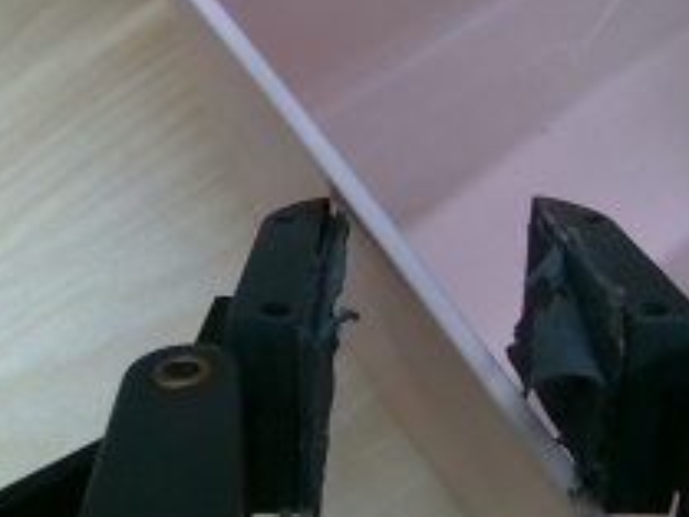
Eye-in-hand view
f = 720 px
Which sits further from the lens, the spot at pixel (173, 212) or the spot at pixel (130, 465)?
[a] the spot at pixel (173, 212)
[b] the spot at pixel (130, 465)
a

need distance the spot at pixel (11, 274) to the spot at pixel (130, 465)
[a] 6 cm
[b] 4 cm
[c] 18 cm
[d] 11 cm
c

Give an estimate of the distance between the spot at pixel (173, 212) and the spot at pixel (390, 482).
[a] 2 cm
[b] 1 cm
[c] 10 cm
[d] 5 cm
c

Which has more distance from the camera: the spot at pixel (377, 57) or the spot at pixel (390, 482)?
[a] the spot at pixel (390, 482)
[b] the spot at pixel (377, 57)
b

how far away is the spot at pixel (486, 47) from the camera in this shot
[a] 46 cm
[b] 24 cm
b

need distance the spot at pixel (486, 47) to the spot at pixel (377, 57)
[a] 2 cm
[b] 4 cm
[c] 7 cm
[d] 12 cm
b

